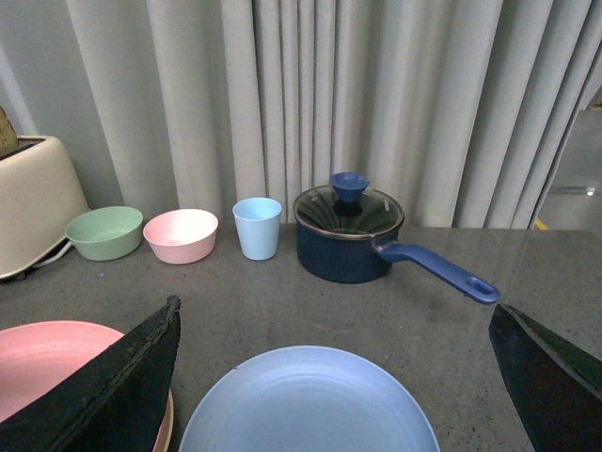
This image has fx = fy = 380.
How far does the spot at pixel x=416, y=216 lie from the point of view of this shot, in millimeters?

741 millimeters

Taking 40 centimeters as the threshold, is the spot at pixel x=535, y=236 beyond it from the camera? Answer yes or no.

yes

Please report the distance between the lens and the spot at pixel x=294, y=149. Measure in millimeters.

635 millimeters

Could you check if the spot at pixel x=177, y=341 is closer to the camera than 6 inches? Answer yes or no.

yes

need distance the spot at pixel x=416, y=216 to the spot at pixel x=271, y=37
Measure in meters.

0.421 meters

